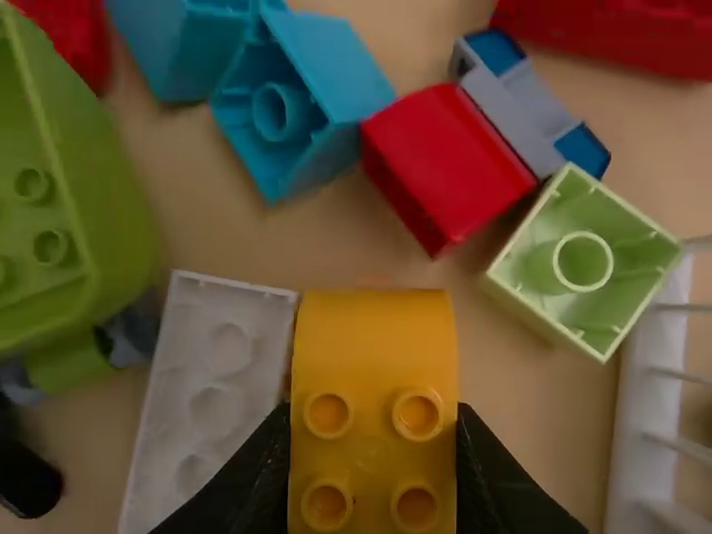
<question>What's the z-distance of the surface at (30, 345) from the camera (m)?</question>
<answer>0.079 m</answer>
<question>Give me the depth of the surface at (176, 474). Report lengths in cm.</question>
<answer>10.4 cm</answer>
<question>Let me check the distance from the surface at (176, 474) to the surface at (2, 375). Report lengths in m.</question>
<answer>0.046 m</answer>
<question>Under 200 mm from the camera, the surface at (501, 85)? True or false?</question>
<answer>true</answer>
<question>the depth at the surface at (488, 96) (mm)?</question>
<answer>106 mm</answer>
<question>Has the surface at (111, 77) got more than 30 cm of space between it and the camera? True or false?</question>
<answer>false</answer>
